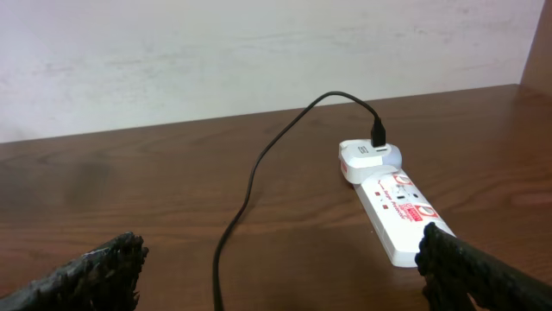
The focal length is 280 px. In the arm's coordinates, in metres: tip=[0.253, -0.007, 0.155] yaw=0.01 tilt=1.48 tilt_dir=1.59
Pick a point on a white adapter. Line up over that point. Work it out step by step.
White adapter: at (401, 212)
Going straight down, the gripper lands: below the image
Error right in the image ≈ 0.119 m
Error up in the image ≈ 0.161 m
Image right, in the arm's axes = (cos(yaw), sin(yaw)) = (cos(0.01), sin(0.01)) = (1.000, 0.010)
Image up, in the arm's axes = (-sin(yaw), cos(yaw)) = (-0.010, 1.000)
Move = error right × image right + error up × image up = 0.119 × (1.000, 0.010) + 0.161 × (-0.010, 1.000) = (0.117, 0.162) m
New position = tip + move = (0.253, -0.007) + (0.117, 0.162) = (0.370, 0.155) m
Distance to move = √(0.117² + 0.162²) = 0.200 m
Lined up to begin with (within 0.02 m)? 0.200 ≥ 0.02, so no
